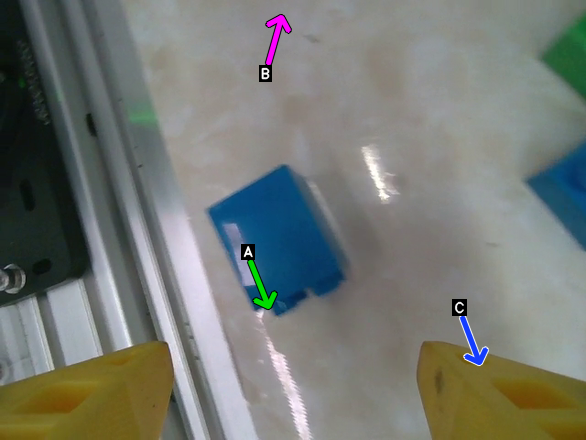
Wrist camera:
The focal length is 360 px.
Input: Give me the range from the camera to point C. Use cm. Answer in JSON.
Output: {"answer_cm": 7.7}
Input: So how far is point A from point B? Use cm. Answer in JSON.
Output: {"answer_cm": 11.7}
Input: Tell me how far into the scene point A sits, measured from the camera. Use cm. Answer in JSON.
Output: {"answer_cm": 11.6}
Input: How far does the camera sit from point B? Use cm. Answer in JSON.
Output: {"answer_cm": 14.9}
